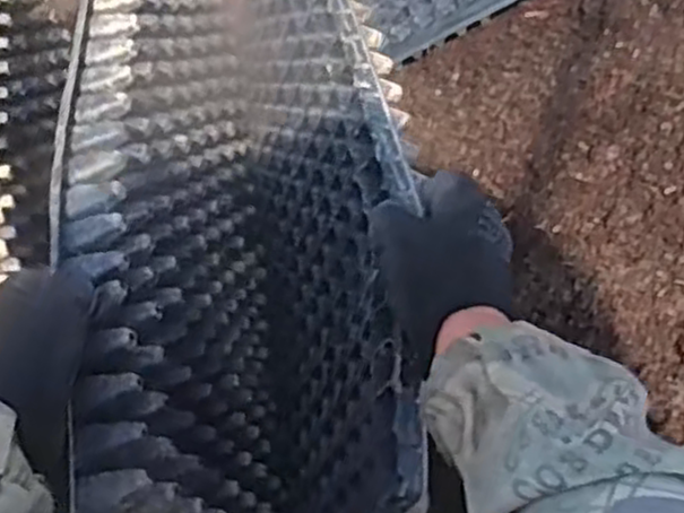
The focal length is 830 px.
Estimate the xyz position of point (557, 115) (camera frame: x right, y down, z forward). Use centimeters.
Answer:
(19.5, -12.8, 77.6)

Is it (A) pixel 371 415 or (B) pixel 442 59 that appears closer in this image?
(A) pixel 371 415

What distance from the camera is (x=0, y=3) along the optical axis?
617 mm

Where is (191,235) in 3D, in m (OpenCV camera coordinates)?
(-0.104, -0.014, 0.571)

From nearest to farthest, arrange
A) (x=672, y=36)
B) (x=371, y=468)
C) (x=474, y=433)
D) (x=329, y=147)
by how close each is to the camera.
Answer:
(x=474, y=433) < (x=371, y=468) < (x=329, y=147) < (x=672, y=36)

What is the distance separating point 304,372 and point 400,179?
0.181m

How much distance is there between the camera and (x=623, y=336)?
670 millimetres

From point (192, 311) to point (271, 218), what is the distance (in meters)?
0.190

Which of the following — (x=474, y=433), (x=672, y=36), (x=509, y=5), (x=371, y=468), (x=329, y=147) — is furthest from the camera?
(x=509, y=5)

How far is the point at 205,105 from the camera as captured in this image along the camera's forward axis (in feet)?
2.186

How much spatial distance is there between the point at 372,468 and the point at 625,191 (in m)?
0.388

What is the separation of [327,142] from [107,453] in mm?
273

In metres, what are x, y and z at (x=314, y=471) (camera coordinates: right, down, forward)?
(-0.018, 0.135, 0.528)

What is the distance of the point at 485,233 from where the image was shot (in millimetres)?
426

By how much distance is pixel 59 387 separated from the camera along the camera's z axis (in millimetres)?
381

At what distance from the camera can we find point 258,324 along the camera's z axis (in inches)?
26.60

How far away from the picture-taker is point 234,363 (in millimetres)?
570

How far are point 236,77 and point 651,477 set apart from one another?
20.90 inches

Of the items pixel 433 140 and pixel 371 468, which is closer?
pixel 371 468

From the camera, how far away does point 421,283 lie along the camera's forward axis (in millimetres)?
425

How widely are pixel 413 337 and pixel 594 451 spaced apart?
12.3 centimetres

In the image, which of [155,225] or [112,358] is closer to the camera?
[112,358]

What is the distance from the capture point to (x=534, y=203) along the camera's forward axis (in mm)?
750
